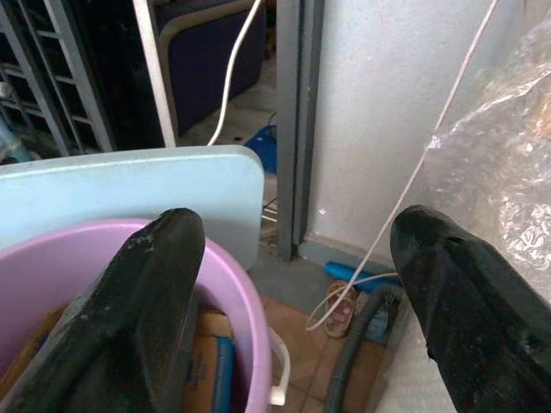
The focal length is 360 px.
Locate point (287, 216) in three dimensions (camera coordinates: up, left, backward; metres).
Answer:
(-0.027, -0.034, -0.992)

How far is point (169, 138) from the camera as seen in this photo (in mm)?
1237

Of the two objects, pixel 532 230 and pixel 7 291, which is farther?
pixel 7 291

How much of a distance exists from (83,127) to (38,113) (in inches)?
6.33

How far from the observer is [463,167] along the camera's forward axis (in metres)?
0.194

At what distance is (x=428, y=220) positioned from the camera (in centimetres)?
8.9

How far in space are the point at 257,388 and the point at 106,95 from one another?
1.161m

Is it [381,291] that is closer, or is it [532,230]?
[532,230]

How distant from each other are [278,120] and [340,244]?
0.402m

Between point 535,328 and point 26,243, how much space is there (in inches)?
15.92

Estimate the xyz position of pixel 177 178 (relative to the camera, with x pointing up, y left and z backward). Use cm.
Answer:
(2.9, 10.0, -36.9)

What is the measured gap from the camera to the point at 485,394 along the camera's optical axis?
0.211 feet

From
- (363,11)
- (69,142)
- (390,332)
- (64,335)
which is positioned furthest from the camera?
(69,142)

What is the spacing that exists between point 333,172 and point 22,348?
2.283 feet

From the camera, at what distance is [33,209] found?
36.6 cm

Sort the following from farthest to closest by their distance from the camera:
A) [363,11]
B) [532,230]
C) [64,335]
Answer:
1. [363,11]
2. [532,230]
3. [64,335]

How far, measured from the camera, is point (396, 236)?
10.1 cm

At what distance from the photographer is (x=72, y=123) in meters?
1.220

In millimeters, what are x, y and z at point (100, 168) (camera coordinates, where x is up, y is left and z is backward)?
(36, 169, -345)

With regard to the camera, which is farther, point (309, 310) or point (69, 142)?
point (69, 142)

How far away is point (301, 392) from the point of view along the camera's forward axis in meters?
0.811

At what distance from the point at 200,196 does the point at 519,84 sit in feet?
1.000

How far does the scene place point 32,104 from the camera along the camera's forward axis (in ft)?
4.018
